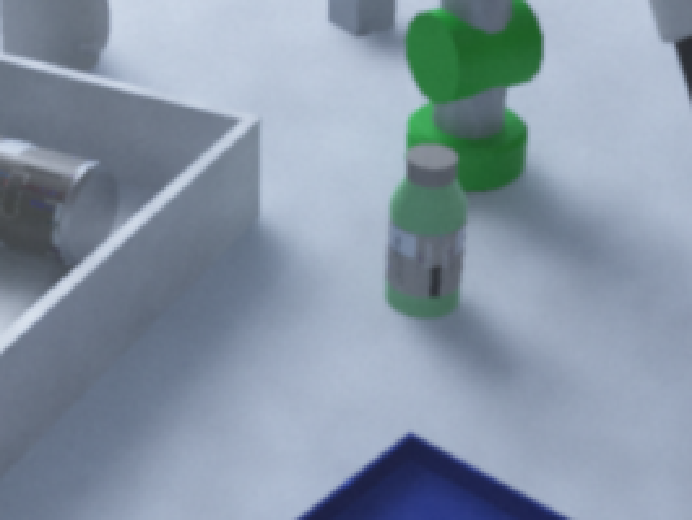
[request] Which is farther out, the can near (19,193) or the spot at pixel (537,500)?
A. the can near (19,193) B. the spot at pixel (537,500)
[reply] A
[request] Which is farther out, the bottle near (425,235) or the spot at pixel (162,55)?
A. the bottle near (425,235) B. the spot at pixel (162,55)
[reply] B
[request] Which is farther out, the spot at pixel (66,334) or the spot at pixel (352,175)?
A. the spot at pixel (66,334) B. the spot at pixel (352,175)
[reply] B
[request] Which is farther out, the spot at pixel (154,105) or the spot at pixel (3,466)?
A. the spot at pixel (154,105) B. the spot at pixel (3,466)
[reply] A
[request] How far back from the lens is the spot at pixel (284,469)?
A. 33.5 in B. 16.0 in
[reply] A
